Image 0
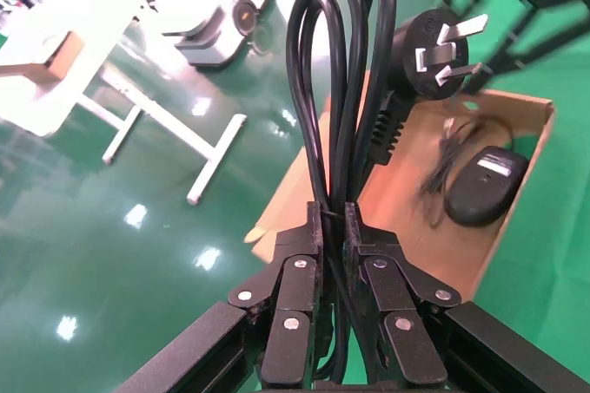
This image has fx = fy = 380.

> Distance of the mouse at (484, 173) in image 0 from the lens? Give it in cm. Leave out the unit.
40.5
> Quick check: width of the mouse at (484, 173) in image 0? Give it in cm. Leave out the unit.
6.4
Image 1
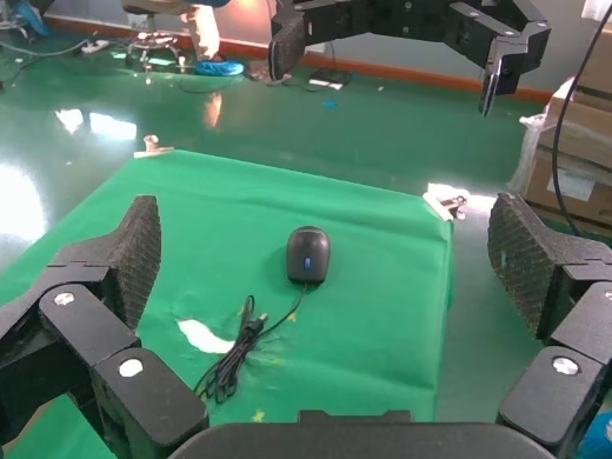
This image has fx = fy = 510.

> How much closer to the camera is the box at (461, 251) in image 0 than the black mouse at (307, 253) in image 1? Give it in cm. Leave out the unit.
28.6
